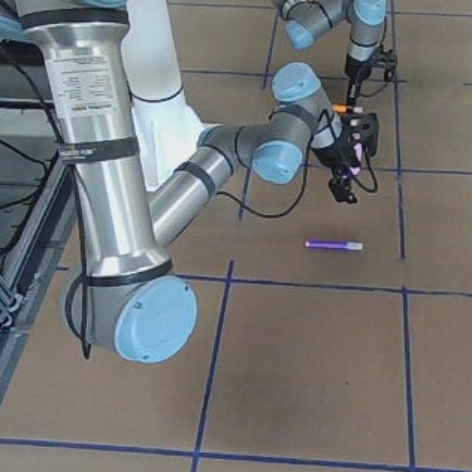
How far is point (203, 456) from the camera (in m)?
1.024
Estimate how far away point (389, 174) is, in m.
1.454
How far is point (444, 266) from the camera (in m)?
1.281
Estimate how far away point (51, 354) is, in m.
1.143
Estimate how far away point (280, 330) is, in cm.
117.9
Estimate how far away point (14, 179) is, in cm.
247.5
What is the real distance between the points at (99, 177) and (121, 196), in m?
0.035
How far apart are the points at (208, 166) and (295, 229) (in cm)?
42.4
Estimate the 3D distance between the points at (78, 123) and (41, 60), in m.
0.080
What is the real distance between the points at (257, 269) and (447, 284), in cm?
43.6
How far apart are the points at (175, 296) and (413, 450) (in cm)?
56.8
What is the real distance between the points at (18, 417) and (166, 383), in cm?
28.6
